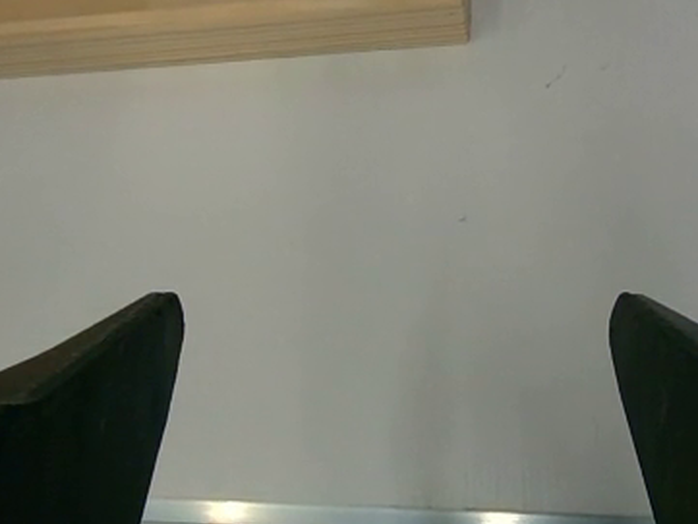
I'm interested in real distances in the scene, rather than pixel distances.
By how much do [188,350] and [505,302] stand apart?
0.216m

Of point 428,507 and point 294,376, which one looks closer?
point 428,507

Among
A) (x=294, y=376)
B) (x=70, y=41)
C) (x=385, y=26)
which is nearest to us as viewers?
(x=294, y=376)

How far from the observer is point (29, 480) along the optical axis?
9.5 cm

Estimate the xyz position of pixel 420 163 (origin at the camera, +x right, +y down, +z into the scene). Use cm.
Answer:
(5.2, -7.1, 53.9)

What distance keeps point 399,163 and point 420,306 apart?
110 millimetres

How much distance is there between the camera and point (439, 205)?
524mm

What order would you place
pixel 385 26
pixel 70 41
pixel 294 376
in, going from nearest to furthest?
1. pixel 294 376
2. pixel 385 26
3. pixel 70 41

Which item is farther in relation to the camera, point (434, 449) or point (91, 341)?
point (434, 449)

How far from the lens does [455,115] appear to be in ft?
1.796

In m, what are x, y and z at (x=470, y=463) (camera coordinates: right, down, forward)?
(0.074, 0.120, 0.459)

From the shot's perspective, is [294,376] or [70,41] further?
[70,41]

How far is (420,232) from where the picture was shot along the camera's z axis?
52.0 centimetres

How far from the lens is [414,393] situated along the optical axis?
48.2 centimetres

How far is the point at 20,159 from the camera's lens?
0.621 metres

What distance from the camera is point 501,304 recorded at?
489 mm

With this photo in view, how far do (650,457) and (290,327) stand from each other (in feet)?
1.310

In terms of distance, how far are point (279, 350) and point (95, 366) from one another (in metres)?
0.401

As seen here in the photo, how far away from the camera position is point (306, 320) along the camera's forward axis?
51.5 centimetres

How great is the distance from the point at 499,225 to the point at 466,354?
0.301 ft

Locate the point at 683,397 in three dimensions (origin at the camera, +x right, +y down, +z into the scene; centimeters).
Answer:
(5.0, 2.0, 11.1)

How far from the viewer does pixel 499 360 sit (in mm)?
477
